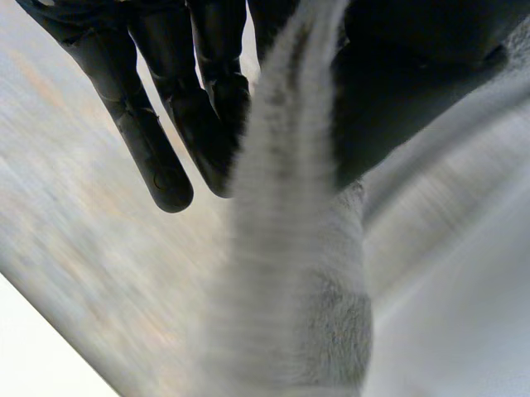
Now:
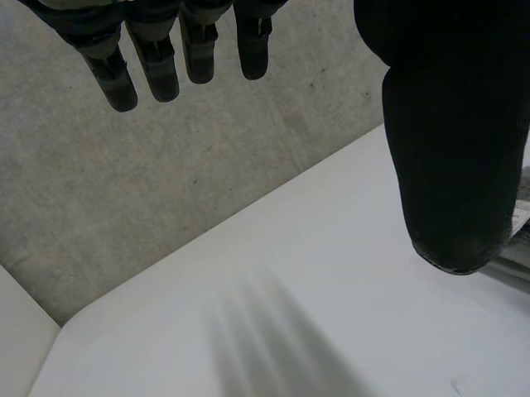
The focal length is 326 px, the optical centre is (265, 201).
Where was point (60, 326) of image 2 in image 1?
out of view
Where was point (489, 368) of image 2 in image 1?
out of view
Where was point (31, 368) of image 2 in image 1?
out of view
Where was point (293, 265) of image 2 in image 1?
out of view
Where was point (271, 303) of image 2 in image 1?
out of view
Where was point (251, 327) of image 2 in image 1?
out of view
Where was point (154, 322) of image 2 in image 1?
out of view
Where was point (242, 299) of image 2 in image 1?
out of view
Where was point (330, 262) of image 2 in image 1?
out of view
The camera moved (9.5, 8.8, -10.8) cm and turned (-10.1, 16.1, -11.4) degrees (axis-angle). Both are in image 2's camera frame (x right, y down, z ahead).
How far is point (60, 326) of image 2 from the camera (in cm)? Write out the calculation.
Same point in image 1: out of view, so can't triangulate
Estimated depth ≈ 61.0 cm
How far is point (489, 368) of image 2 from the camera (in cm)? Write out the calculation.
Same point in image 1: out of view, so can't triangulate
Estimated depth ≈ 19.6 cm
